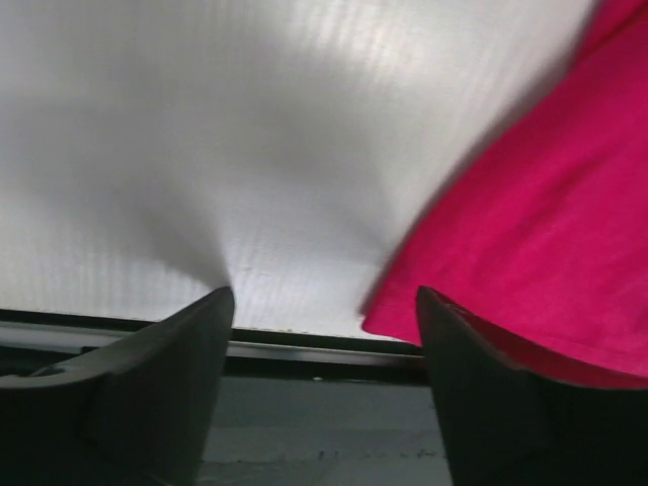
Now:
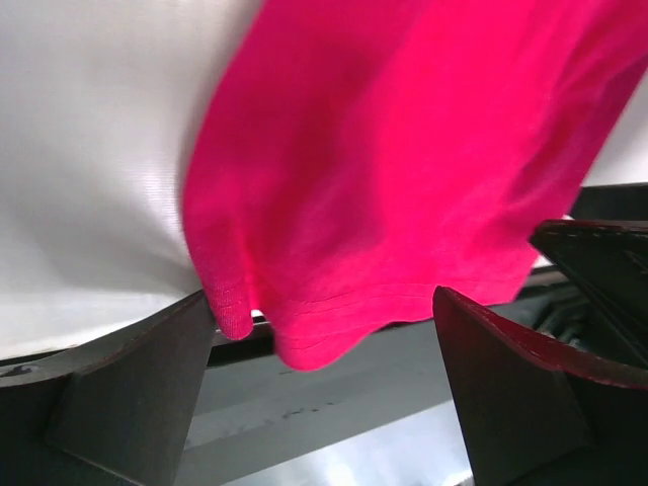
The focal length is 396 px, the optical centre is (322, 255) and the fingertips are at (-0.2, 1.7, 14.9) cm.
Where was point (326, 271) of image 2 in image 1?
[513, 303]
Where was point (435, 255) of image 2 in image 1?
[605, 323]
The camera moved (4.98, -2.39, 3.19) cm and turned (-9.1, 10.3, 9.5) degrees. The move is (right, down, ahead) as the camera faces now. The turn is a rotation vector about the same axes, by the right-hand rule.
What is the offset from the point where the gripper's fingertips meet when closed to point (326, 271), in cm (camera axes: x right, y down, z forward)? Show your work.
Same point in image 1: (513, 303)
Lens distortion: small
With the camera's turn undone = (513, 303) rotated by (9.1, -10.3, -9.5) degrees = (431, 215)
Shift in x = 431 − 326 = 105 px
Pixels from centre = 431 − 322 = 109 px
Depth = (focal length × move right − pixels from centre × move ahead) ÷ shift = (396 × 4.98 − 109 × 3.19) ÷ 105 = (1972.08 − 347.71) ÷ 105 = 1624.37 ÷ 105 = 15.5 cm
Right of the camera = (x − centre x) × depth ÷ focal length = (326 − 322) × 15.5 ÷ 396 = 0.2 cm
Down from the camera = (y − centre y) × depth ÷ focal length = (271 − 255) × 15.5 ÷ 396 = 0.6 cm
Offset = (right, down, depth) − fingertips = (0.2, 0.6, 15.5) − (-0.2, 1.7, 14.9) = (0.4, -1.1, 0.6) cm
Between the fingers? maybe
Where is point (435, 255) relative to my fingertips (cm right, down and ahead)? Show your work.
Same point in image 1: (605, 323)
Lens distortion: small
With the camera's turn undone = (605, 323) rotated by (9.1, -10.3, -9.5) degrees = (509, 219)
Shift in x = 509 − 435 = 74 px
Pixels from centre = 509 − 322 = 187 px
Depth = (focal length × move right − pixels from centre × move ahead) ÷ shift = (396 × 4.98 − 187 × 3.19) ÷ 74 = (1972.08 − 596.53) ÷ 74 = 1375.55 ÷ 74 = 18.6 cm
Right of the camera = (x − centre x) × depth ÷ focal length = (435 − 322) × 18.6 ÷ 396 = 5.3 cm
Down from the camera = (y − centre y) × depth ÷ focal length = (255 − 255) × 18.6 ÷ 396 = 0.0 cm
Offset = (right, down, depth) − fingertips = (5.3, 0.0, 18.6) − (-0.2, 1.7, 14.9) = (5.5, -1.7, 3.7) cm
Between the fingers? no
